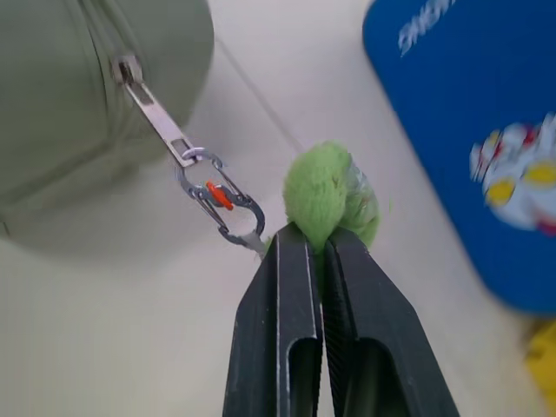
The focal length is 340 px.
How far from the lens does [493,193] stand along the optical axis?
0.28m

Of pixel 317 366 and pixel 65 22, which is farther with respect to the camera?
pixel 65 22

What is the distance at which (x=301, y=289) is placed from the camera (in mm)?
66

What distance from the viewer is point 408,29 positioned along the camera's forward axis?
300mm

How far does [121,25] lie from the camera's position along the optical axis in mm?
129

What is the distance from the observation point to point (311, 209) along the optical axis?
84 millimetres

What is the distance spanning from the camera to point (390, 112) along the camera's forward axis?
35.9cm

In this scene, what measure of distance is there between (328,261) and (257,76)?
25.9cm

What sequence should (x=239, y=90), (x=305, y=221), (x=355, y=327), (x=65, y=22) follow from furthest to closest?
1. (x=239, y=90)
2. (x=65, y=22)
3. (x=305, y=221)
4. (x=355, y=327)

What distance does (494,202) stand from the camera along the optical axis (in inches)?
10.91

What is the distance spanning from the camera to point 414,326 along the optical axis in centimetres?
6.1

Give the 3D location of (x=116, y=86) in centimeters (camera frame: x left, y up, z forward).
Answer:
(6.3, 4.9, 13.6)

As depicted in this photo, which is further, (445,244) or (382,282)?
(445,244)

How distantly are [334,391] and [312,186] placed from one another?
0.05 metres

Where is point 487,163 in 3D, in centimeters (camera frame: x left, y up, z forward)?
(-17.0, 3.5, 27.0)

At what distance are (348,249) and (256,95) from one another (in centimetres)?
24.1

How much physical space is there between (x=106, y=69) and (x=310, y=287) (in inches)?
4.67

